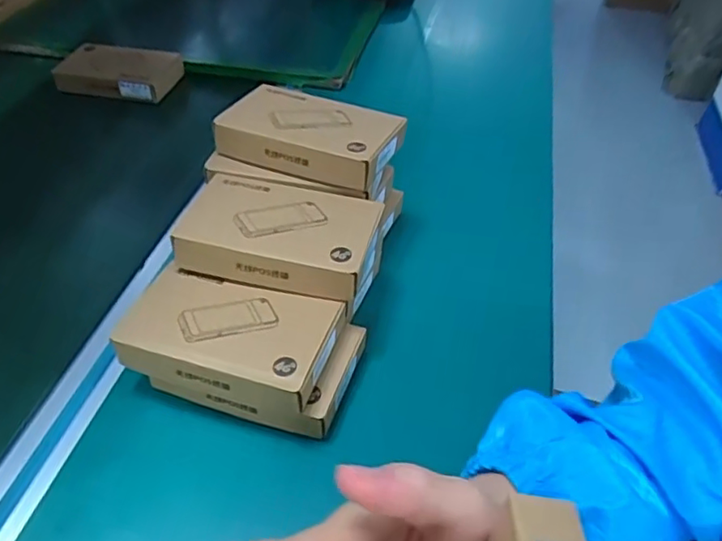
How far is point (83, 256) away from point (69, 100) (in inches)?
8.06

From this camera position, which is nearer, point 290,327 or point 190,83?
point 290,327

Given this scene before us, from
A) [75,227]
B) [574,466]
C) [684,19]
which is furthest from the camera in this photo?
[684,19]

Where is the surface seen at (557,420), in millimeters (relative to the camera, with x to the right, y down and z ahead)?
(102, 78, 303)

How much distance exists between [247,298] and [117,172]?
0.42m

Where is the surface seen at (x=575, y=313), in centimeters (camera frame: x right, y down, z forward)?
(83.1, 16.8, 225.0)

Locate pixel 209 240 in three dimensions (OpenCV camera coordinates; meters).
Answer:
(-0.102, -0.020, 0.392)

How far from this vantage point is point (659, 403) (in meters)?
0.33

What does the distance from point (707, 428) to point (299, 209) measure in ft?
0.95

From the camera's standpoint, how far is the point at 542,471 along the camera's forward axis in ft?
0.90

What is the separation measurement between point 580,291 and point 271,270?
2.04 m

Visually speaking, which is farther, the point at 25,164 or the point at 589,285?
the point at 589,285

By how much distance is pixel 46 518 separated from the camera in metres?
0.41

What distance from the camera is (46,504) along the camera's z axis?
41.5cm

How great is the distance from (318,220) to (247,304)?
0.251 ft

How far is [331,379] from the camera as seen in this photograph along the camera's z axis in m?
0.38

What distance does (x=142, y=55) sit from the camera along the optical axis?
75.0cm

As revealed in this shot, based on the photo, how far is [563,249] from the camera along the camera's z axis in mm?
2158

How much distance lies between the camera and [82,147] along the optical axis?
723mm

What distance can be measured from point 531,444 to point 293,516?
0.16m

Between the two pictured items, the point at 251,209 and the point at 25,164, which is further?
the point at 25,164

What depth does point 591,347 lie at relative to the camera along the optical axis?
2.30 metres

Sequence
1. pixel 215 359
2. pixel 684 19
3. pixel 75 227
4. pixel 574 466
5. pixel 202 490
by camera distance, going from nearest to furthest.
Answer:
pixel 574 466 < pixel 215 359 < pixel 202 490 < pixel 75 227 < pixel 684 19
